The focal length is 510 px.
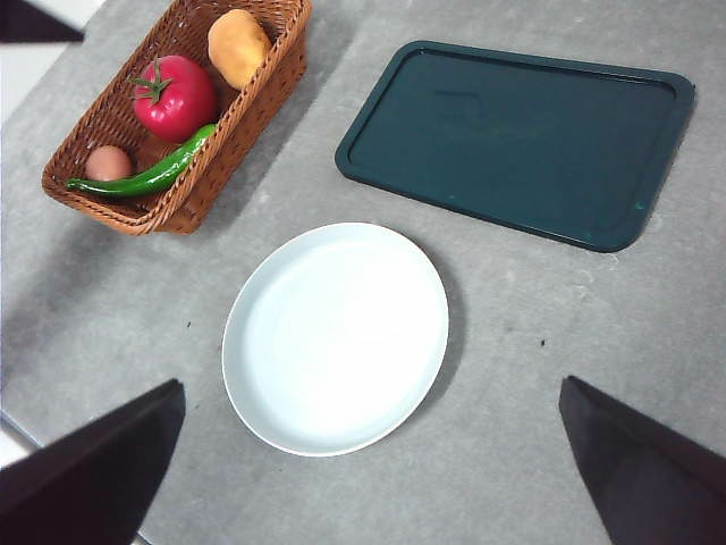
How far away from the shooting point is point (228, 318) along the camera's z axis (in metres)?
0.427

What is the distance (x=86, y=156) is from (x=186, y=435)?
319mm

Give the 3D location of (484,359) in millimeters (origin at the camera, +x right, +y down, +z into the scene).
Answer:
(81, 63, 366)

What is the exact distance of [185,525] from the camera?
38.3 centimetres

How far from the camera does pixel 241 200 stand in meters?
0.510

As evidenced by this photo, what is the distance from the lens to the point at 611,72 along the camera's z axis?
0.429m

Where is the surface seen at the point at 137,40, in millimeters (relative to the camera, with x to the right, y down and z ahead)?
(-321, -316, 704)

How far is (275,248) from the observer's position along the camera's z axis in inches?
18.54

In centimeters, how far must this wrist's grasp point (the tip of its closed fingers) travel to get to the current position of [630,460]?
5.5

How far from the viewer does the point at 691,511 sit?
0.259ft

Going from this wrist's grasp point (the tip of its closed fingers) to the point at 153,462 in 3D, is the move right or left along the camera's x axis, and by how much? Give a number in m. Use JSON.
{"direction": "left", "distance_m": 0.047}

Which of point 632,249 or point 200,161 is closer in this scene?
point 632,249

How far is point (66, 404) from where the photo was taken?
46.9cm

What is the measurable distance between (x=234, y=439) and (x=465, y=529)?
0.186m

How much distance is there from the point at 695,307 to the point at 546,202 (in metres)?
0.125

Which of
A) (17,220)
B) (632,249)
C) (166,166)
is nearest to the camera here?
(632,249)

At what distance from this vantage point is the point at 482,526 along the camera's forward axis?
1.054ft

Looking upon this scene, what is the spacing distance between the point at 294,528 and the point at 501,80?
40.8 centimetres

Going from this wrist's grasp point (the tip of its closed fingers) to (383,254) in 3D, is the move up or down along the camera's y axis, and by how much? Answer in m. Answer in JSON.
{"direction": "up", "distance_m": 0.043}

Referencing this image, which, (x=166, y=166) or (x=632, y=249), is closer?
(x=632, y=249)

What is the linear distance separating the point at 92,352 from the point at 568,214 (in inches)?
17.38

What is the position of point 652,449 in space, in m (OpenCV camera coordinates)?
(0.047, 0.030, 0.087)

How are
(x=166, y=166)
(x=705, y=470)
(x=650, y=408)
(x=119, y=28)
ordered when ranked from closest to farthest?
1. (x=705, y=470)
2. (x=650, y=408)
3. (x=166, y=166)
4. (x=119, y=28)

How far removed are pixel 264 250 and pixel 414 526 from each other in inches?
10.40

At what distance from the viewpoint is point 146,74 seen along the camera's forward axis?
0.518 m

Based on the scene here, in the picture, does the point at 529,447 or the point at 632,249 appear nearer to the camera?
the point at 529,447

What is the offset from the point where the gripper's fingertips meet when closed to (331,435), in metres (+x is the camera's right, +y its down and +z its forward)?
(-0.030, 0.090, 0.248)
